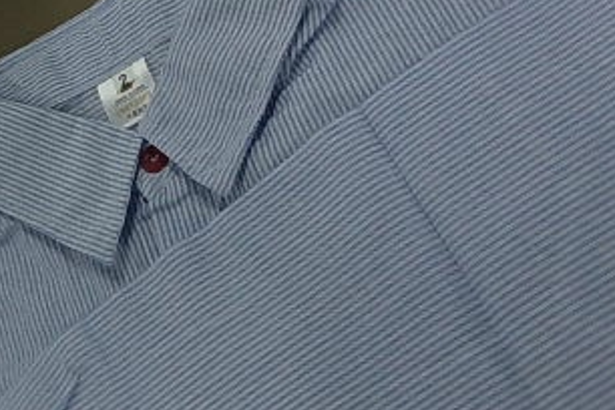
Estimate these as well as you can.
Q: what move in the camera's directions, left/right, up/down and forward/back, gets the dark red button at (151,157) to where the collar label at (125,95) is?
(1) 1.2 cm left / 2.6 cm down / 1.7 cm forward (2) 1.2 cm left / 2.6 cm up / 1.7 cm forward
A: (2)
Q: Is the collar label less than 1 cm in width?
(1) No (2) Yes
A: (1)
